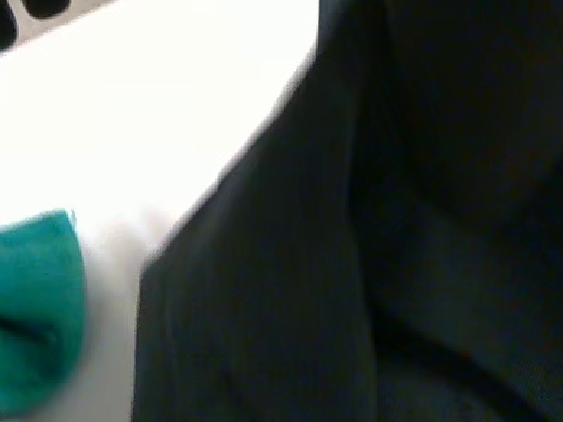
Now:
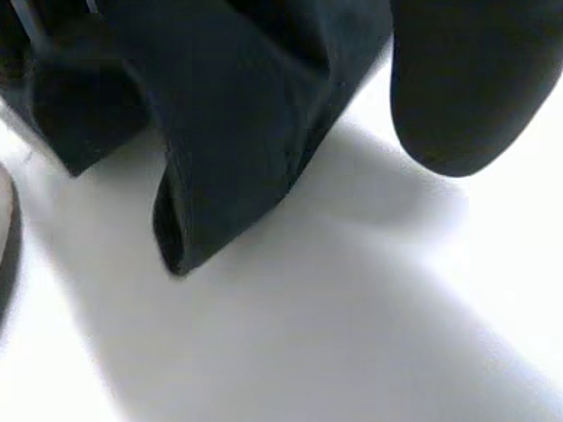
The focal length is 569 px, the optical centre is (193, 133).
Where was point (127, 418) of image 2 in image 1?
out of view
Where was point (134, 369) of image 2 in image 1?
out of view
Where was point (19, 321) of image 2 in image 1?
out of view
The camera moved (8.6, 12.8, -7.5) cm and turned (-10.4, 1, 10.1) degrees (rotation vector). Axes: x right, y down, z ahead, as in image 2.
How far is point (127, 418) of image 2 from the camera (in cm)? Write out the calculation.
Match in image 1: out of view, so can't triangulate
Estimated depth ≈ 12.5 cm
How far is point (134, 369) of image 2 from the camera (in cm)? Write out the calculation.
Match in image 1: out of view, so can't triangulate
Estimated depth ≈ 13.2 cm
